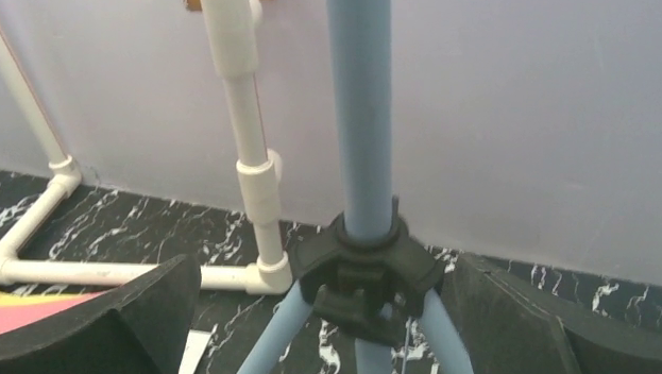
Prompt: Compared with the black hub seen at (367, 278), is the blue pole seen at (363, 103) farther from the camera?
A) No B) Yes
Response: A

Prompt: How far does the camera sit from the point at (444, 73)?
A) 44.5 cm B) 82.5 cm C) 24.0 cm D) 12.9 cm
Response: A

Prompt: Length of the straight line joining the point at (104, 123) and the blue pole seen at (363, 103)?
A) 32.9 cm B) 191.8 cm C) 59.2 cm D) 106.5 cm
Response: C

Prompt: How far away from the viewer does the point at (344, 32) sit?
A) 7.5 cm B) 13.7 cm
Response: B

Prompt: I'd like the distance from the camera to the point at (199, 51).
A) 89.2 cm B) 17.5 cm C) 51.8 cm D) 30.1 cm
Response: C

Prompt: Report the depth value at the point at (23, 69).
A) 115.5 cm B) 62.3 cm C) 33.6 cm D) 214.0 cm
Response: B

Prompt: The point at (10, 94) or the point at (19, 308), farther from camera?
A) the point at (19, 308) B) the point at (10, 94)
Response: B

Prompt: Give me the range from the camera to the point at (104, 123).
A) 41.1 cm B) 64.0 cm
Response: B

